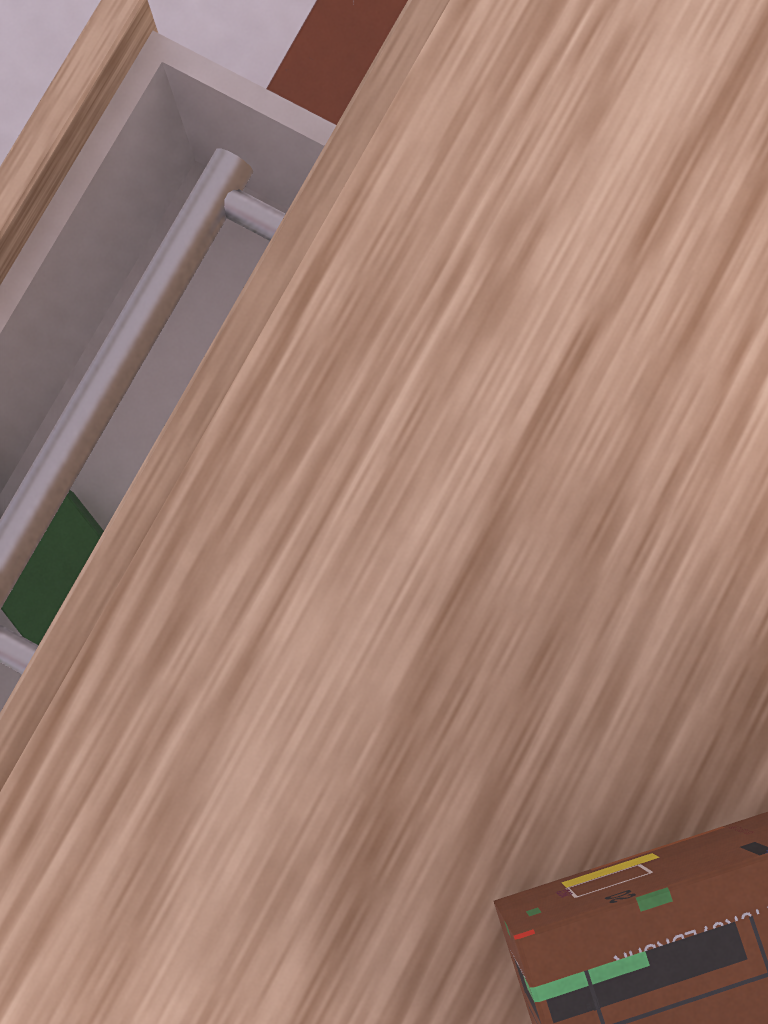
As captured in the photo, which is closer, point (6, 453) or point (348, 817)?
point (348, 817)

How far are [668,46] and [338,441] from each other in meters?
0.105

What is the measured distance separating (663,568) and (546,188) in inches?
3.12

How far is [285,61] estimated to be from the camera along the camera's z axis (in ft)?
3.111

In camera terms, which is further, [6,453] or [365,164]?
[6,453]

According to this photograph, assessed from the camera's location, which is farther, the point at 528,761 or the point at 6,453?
the point at 6,453

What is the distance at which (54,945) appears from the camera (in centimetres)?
25.3

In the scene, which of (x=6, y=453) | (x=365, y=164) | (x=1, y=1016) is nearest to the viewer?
(x=1, y=1016)

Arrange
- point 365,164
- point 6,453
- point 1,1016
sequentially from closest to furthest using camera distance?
point 1,1016, point 365,164, point 6,453

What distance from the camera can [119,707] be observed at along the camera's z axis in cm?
25.9

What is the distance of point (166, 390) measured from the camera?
51.7 centimetres

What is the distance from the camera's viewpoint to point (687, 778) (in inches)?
10.16

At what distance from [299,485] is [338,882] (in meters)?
0.075

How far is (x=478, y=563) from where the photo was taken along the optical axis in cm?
26.3

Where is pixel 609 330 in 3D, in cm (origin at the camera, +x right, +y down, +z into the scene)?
(4.4, -3.6, 27.0)

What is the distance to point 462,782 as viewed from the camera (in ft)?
0.846

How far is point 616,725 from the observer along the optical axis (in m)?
0.259

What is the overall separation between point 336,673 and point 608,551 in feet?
0.188

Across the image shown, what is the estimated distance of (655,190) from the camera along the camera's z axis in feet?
0.898

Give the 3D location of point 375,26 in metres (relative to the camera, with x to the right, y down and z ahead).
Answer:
(-0.006, -0.338, 0.952)

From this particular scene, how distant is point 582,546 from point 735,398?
0.139 ft

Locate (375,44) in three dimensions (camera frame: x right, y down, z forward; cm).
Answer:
(-0.6, -32.4, 95.0)
